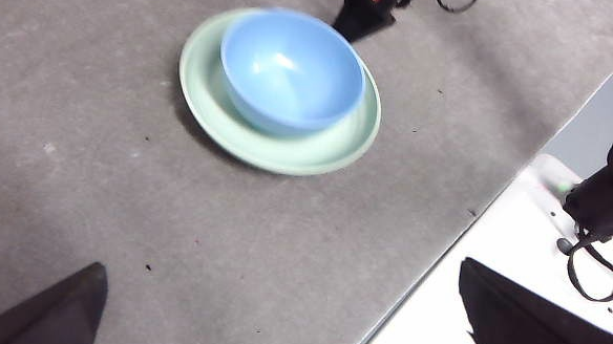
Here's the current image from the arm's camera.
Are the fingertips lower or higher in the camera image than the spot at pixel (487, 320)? Higher.
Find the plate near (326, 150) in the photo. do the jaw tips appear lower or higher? Lower.
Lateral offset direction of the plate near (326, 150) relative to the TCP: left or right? Right.
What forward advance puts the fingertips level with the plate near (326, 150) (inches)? 13.7 in.
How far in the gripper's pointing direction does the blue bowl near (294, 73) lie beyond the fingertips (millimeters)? 412 mm.
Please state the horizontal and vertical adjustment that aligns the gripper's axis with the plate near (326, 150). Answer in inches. Right by 1.6 in / down by 3.5 in.
